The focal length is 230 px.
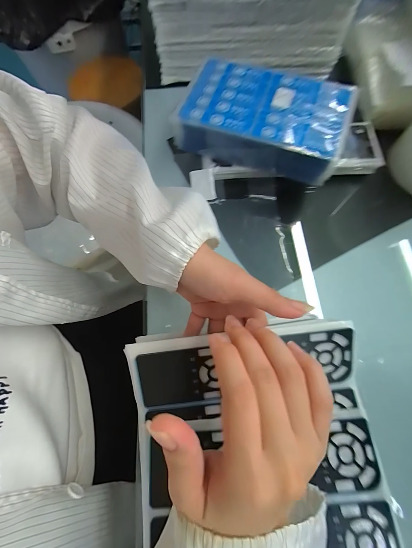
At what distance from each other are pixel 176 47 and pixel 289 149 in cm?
24.9

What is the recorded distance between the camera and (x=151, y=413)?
21.1 cm

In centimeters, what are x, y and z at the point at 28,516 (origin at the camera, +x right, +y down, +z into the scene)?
(-14.1, 19.5, 17.3)

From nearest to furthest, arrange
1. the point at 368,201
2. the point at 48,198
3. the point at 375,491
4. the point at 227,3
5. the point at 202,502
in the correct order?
the point at 202,502, the point at 375,491, the point at 48,198, the point at 227,3, the point at 368,201

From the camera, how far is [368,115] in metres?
0.34

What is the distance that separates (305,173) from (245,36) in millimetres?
226

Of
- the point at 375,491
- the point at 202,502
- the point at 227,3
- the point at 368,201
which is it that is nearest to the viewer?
the point at 202,502

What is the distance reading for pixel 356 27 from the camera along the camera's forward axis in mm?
363

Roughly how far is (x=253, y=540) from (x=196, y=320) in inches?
6.10

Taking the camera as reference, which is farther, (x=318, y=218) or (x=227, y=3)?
(x=318, y=218)

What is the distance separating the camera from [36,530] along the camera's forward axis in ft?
0.57

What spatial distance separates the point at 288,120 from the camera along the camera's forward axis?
272mm

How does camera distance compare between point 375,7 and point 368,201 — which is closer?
point 375,7

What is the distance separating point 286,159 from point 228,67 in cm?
14.4

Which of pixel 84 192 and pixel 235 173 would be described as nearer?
pixel 84 192

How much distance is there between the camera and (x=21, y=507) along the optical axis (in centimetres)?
17.0

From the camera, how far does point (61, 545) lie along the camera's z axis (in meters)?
0.19

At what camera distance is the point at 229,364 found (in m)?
0.13

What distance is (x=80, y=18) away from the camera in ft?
2.53

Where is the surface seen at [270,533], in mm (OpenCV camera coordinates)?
(36, 148, 126)

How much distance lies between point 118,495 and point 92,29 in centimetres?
123.6

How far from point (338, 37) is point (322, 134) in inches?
7.69

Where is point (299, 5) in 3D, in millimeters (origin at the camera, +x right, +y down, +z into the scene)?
(117, -337, 305)
